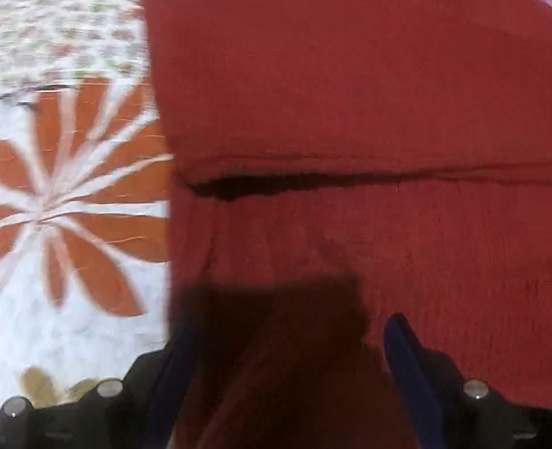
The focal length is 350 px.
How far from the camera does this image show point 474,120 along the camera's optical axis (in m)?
0.215

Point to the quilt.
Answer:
[24,203]

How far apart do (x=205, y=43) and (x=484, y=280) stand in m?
0.232

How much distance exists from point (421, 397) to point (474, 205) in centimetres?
15.9

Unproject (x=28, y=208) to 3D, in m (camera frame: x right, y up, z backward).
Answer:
(-0.143, 0.010, -0.165)

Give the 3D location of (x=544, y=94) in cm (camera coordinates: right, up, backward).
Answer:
(23.9, 12.0, -22.9)

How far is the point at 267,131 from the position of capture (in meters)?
0.197

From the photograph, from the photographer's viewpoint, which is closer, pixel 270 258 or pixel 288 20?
pixel 270 258

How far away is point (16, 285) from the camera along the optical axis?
0.150 meters

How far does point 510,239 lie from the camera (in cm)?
19.4

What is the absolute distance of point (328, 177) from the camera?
19.5 centimetres

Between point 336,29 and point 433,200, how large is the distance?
0.444 feet

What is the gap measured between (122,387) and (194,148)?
0.140m

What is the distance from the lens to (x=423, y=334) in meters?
0.173

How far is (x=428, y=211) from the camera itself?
0.194 metres

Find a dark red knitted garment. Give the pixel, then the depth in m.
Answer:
[394,135], 0.205 m

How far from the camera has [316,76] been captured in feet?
0.685
